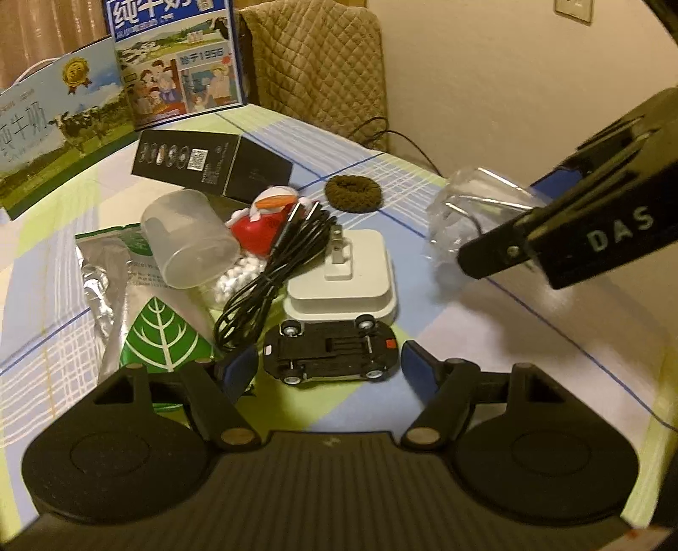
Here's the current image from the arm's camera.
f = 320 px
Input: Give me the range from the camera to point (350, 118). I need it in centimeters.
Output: The camera sees point (350, 118) at a depth of 80.6 cm.
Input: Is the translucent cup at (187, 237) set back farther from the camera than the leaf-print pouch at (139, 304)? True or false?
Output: true
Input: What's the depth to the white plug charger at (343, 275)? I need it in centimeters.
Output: Seen from the camera, the white plug charger at (343, 275) lies at a depth of 16.9 cm.
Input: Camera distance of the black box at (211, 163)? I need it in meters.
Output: In this image, the depth of the black box at (211, 163) is roughly 0.199 m.
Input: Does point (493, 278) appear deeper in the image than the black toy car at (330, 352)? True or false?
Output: true
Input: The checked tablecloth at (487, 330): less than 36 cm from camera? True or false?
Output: true
